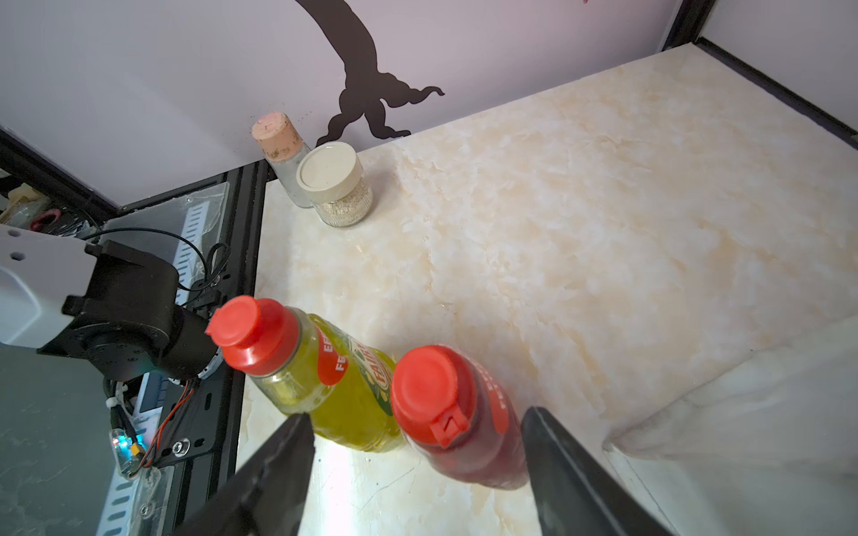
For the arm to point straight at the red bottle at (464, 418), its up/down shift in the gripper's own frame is 0.8 cm up.
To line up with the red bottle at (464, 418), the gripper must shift right.
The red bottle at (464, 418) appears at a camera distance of 8.9 cm.
